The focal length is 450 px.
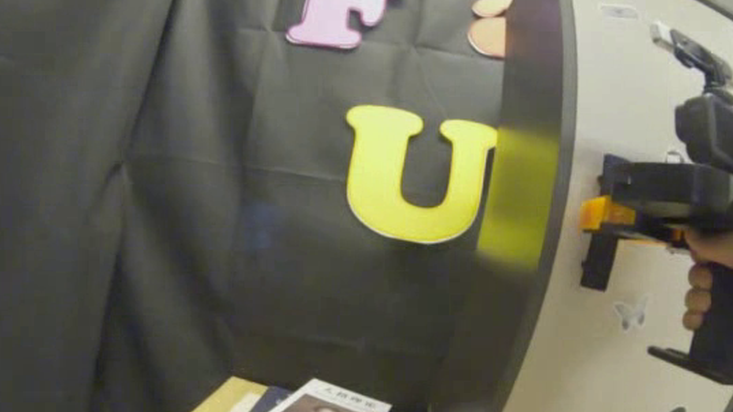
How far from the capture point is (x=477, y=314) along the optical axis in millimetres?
642

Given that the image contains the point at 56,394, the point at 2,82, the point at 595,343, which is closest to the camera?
the point at 595,343

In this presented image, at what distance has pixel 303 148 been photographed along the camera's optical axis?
37.51 inches

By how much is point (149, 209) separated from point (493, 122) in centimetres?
82.3

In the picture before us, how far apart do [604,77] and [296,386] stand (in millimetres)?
912

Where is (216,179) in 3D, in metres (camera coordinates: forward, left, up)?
(0.929, 0.330, 0.073)

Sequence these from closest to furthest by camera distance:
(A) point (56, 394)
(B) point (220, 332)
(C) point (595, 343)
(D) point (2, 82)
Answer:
(C) point (595, 343) < (D) point (2, 82) < (A) point (56, 394) < (B) point (220, 332)

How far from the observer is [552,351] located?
1.383 ft

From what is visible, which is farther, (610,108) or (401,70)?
(401,70)

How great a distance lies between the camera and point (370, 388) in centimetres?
90.4

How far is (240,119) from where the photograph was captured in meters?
0.969

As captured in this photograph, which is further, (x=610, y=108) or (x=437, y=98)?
(x=437, y=98)

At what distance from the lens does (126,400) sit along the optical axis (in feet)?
2.830

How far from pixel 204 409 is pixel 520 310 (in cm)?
66.1

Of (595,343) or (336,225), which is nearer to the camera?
(595,343)

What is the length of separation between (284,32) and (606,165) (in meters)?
0.875

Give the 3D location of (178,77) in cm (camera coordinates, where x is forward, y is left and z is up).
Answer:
(94.7, 43.3, 37.1)

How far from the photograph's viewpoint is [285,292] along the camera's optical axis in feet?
3.006

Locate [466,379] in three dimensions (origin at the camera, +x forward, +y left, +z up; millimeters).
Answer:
(570, -154, -273)

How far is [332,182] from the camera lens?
3.076 feet

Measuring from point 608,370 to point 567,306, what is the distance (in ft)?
0.366

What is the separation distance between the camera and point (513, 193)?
0.602 metres

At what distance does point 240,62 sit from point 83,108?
39.5cm
